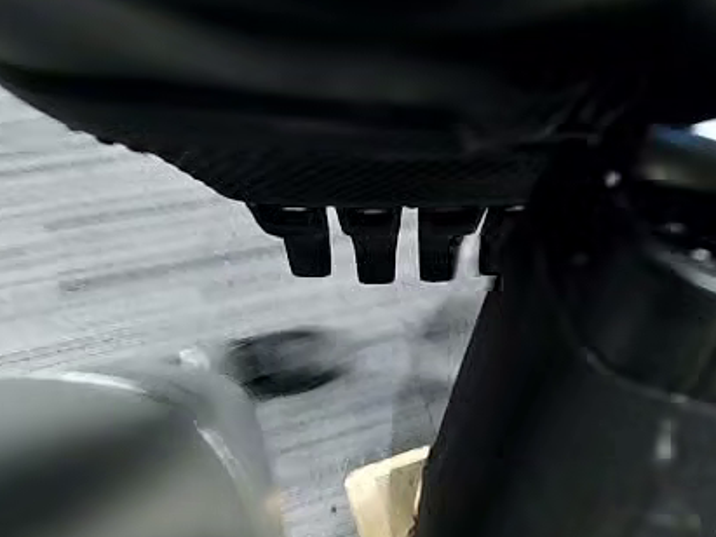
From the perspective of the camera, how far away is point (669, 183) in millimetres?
48

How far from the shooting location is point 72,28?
0.056 meters

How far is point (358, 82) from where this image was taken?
0.192 feet

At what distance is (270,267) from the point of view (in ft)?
2.139

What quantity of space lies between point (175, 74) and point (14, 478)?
0.102m

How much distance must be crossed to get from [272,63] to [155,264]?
24.65 inches

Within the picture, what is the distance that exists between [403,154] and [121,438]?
147 mm

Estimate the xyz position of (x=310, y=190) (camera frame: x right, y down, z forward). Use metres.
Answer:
(-0.007, -0.012, 0.086)

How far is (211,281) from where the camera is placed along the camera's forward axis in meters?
0.641

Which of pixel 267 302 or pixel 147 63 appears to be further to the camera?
pixel 267 302

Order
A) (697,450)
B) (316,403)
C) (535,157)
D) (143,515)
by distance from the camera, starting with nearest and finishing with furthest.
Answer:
(697,450) → (535,157) → (143,515) → (316,403)

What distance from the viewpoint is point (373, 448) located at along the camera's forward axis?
1.944 ft

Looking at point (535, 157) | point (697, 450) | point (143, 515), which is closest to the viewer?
point (697, 450)

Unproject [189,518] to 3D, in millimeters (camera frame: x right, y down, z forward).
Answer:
(-56, 83, 173)

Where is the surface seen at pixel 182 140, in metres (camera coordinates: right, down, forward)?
(-0.021, -0.015, 0.070)

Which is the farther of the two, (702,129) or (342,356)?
(342,356)

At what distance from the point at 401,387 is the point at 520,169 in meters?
0.572

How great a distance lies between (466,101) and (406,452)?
1.931 ft

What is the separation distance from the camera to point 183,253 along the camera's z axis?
0.649 meters

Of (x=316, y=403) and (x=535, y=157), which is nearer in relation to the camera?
(x=535, y=157)

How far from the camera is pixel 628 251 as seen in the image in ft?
0.143

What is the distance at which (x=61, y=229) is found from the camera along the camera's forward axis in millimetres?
647

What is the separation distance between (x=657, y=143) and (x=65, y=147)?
73.6 cm
